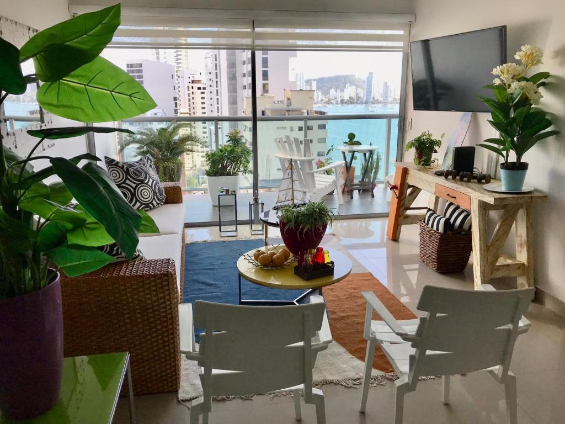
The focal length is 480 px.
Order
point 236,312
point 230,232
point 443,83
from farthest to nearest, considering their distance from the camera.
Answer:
point 230,232 > point 443,83 > point 236,312

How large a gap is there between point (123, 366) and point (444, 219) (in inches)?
111

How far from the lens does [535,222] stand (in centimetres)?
341

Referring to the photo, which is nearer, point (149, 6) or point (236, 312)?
point (236, 312)

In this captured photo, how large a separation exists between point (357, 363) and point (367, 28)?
12.0ft

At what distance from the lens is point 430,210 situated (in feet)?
13.5

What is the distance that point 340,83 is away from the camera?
17.3 ft

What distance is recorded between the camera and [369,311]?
2.14m

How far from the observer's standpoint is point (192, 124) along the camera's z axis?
5195mm

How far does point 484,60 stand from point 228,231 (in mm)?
2829

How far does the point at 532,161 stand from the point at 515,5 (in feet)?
3.79

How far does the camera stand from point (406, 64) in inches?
207

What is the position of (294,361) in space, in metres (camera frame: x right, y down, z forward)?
(0.04, 0.52, 1.67)

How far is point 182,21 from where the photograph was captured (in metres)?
4.64

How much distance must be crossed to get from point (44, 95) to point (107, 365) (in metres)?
0.97

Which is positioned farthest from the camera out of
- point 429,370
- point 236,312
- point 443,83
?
point 443,83

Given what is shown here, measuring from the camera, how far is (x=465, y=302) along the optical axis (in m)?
1.68

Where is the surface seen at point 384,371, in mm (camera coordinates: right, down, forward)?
(540, 839, 2531)

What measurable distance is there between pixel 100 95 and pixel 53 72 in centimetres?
27

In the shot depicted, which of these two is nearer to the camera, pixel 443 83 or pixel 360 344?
pixel 360 344

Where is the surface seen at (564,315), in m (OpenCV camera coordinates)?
(1.85, 0.68, 3.16)

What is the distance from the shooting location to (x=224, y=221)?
17.4ft

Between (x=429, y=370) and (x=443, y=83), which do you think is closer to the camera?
(x=429, y=370)
